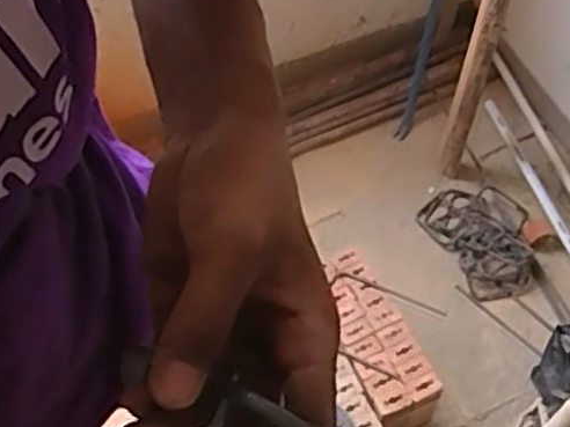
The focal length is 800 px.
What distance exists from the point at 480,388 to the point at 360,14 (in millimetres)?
985

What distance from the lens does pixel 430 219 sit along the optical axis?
1898 mm

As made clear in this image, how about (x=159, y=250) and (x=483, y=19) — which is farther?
(x=483, y=19)

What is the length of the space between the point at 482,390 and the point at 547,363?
162 mm

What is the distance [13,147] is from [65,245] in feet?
0.59

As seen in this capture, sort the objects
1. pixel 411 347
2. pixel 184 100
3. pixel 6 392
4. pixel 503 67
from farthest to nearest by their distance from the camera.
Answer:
pixel 503 67
pixel 411 347
pixel 6 392
pixel 184 100

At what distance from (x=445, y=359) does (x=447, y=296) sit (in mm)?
181

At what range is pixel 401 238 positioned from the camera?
1901 millimetres

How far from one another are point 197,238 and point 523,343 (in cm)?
157.1

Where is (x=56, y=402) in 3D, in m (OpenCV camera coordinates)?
(-0.152, 0.125, 0.524)

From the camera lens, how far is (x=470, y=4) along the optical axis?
215.2 centimetres

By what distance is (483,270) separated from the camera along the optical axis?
1.78 m

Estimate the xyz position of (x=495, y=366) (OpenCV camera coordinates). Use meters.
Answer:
(0.448, 0.326, 1.688)

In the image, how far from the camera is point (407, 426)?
1.46 m

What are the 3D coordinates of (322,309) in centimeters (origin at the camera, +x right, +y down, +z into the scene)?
(1.4, 3.6, 29.9)

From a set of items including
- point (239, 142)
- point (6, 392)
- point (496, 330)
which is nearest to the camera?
point (239, 142)

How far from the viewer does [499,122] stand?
1.97 m

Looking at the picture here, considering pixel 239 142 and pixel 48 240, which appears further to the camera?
pixel 48 240

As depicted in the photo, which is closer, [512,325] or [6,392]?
[6,392]

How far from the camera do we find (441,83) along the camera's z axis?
2060 mm

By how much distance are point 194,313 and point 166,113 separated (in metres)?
0.11

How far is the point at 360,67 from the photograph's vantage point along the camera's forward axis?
2163mm

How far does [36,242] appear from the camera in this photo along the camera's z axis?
481 millimetres
